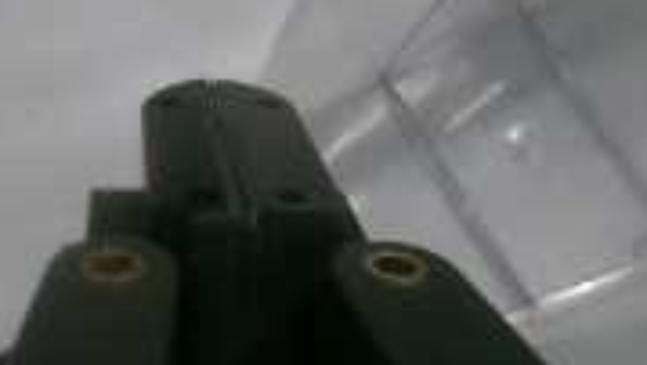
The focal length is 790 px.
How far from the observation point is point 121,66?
0.158m

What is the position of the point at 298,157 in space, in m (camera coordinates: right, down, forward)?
(-0.004, -0.003, 0.101)

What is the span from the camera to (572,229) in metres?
0.178

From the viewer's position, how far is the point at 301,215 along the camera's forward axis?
0.088 m

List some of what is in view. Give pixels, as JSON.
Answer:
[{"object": "transparent bin", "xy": [619, 63]}]

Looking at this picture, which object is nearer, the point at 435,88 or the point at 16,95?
the point at 16,95

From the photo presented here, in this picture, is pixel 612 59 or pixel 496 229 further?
pixel 612 59

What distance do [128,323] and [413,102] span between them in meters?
0.117

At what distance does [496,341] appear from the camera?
0.245ft

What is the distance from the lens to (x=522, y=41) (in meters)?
0.193

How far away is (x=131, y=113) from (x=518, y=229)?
8.3cm

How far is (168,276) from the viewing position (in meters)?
0.078

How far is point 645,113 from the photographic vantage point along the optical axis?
7.73 inches

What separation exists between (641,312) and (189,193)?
4.66 inches

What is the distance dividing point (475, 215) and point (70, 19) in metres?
0.093

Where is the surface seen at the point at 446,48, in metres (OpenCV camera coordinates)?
(0.026, -0.030, 0.186)

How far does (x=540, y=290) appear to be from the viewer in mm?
169
